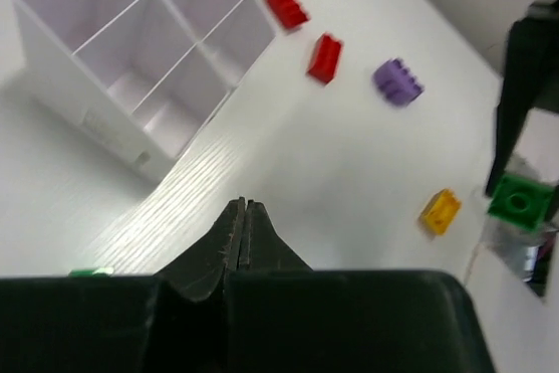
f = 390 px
With focus locked on the green brick located at (520, 200), does the purple brick located at (399, 87) sit in front of the focus or behind the focus?
behind the focus
Which of the purple brick located at (399, 87) or the green brick located at (520, 200) could a straight wire from the camera reach using the shorter length?
the green brick
Sorting by position in the frame with the lowest in the image listed first, which of the purple brick located at (399, 87) or the green brick located at (520, 200) comes first?
the green brick
A person stands in front of the camera, facing it. Which of their hands, left or right, is farther from the green brick located at (520, 200)?
right
Swinging the camera left or right: which one points it more at the green brick located at (520, 200)?
right
